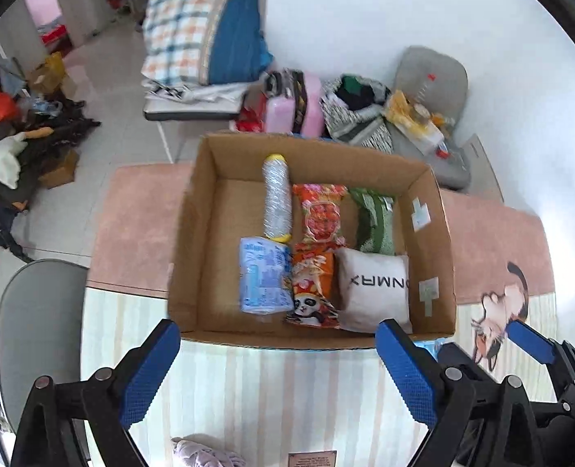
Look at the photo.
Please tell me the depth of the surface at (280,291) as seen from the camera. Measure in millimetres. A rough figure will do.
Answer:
303 mm
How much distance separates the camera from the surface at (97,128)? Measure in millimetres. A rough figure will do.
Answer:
1310 mm
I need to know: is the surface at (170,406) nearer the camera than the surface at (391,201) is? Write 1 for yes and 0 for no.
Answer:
1
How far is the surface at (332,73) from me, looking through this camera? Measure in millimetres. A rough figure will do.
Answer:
937 mm
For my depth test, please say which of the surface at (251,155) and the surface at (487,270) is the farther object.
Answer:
the surface at (487,270)
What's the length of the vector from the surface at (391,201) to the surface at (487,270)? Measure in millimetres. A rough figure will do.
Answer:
298 mm
